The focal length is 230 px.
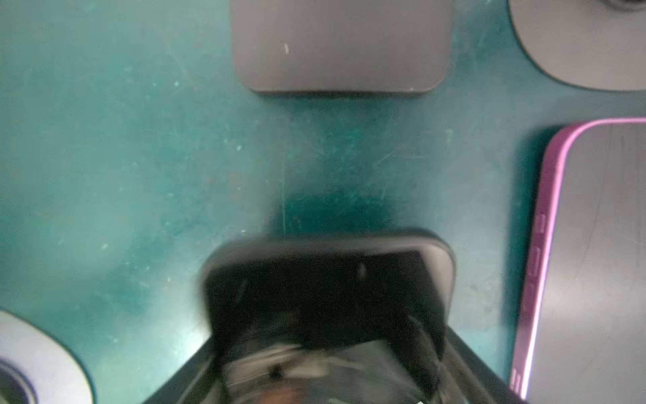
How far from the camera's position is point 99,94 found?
0.084 meters

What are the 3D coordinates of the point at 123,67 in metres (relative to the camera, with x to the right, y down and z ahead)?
(-0.073, -0.045, 0.082)

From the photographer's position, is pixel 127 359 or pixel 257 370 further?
pixel 127 359

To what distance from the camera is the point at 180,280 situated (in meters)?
0.095

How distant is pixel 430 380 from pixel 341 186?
0.065 metres

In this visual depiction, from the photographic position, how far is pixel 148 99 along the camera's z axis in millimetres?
84

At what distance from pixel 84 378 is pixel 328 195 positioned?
5.36 inches

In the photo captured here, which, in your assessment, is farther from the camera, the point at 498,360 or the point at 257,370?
the point at 498,360

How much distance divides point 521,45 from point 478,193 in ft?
0.163

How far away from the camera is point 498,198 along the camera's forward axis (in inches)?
3.45

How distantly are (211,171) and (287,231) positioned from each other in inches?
1.43

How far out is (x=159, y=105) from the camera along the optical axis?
0.275 ft

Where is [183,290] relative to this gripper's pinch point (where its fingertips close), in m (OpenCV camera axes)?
(-0.060, -0.015, 0.001)

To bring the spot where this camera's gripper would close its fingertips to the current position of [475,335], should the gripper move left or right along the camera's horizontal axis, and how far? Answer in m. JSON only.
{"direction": "right", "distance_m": 0.065}

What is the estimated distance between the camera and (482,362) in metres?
0.058

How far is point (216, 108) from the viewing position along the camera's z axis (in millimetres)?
84

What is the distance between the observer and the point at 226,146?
0.086m

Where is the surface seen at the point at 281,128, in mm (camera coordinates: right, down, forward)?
(-16, -25, 85)

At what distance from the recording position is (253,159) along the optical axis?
0.087 meters

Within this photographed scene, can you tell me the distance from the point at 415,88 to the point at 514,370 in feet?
0.394

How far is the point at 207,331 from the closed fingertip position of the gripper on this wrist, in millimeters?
52

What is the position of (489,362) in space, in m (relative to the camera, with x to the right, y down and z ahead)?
(0.073, 0.066, 0.099)

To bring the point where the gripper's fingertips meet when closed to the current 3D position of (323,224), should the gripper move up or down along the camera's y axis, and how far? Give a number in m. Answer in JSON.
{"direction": "up", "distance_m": 0.042}

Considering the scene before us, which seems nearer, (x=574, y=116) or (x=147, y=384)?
(x=574, y=116)

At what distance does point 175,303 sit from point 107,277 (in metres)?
0.030
